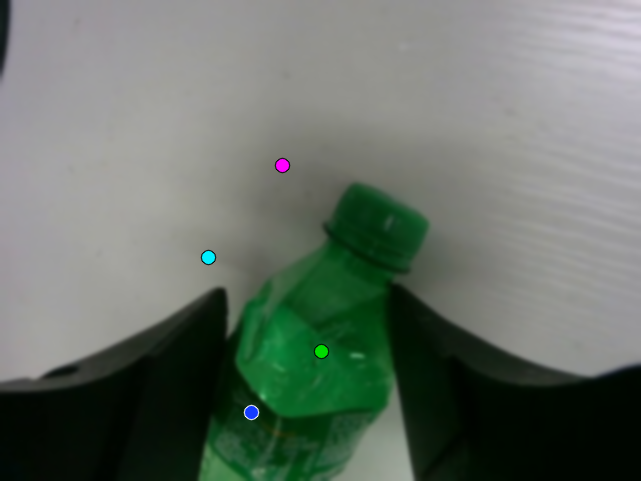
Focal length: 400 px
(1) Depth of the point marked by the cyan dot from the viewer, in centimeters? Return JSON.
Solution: {"result_cm": 18.2}
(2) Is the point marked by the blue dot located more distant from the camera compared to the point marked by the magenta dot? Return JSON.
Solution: {"result": false}
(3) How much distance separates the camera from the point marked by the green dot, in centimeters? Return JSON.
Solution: {"result_cm": 11.5}
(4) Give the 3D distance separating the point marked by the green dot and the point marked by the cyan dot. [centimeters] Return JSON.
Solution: {"result_cm": 8.9}
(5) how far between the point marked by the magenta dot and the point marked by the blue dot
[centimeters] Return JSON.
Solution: {"result_cm": 9.0}
